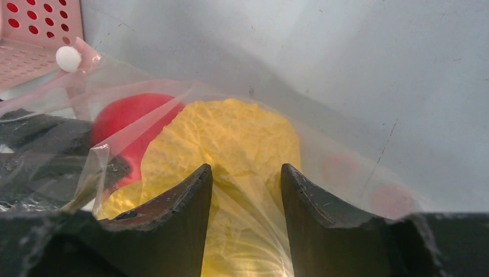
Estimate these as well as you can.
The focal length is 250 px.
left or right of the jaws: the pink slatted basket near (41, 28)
Left
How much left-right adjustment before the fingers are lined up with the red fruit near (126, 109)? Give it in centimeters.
Left 9.1 centimeters
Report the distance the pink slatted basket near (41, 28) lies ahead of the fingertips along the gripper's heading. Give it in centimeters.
16.3 centimeters
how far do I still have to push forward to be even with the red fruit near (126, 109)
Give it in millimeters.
56 millimeters
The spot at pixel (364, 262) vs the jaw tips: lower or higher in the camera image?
Lower
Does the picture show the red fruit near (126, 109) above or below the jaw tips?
Above
